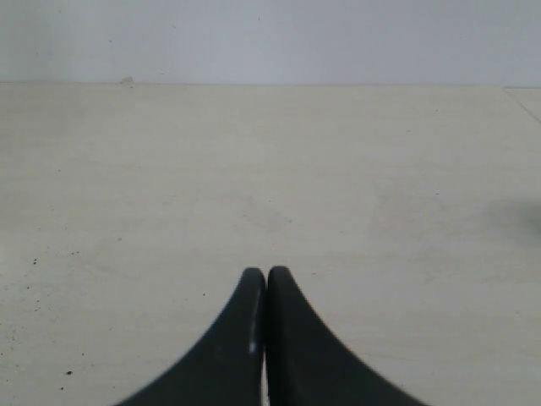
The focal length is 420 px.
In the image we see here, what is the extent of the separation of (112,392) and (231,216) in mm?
183

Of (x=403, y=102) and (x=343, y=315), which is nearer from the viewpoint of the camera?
(x=343, y=315)

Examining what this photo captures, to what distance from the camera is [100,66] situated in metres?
0.66

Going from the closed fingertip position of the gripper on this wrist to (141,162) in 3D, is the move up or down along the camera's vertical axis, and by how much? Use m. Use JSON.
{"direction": "up", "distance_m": 0.057}

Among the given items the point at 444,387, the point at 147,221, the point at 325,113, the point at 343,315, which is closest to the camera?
the point at 444,387

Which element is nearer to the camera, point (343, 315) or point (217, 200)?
point (343, 315)

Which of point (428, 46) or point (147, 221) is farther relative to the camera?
point (428, 46)

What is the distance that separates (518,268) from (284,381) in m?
0.35

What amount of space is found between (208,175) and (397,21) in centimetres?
36.8

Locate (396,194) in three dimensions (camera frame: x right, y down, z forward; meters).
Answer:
(0.133, 0.011, 0.436)

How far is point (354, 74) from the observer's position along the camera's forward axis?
0.66m

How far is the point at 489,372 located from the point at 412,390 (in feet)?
0.18

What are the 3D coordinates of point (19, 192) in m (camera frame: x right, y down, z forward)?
(-0.261, 0.009, 0.438)

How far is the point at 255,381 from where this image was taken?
0.07 meters

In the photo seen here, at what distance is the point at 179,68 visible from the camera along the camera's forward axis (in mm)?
658

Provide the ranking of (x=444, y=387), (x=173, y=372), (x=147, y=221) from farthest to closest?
(x=147, y=221) > (x=444, y=387) > (x=173, y=372)

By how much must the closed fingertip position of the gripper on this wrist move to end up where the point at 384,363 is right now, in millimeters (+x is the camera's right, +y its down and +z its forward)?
(78, 88, 162)

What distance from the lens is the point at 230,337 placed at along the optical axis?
0.263 ft

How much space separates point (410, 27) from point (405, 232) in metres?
0.36

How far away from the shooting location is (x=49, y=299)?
0.33 meters

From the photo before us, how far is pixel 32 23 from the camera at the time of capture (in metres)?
0.62

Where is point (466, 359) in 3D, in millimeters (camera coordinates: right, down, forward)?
(133, 119, 285)

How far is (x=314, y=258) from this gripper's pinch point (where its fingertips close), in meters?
0.25

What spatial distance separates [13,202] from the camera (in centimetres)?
42.4

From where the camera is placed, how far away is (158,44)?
0.64m

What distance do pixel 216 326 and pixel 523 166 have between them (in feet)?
1.64

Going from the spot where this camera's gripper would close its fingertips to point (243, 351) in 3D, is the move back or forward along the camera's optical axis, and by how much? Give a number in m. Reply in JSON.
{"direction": "back", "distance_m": 0.045}
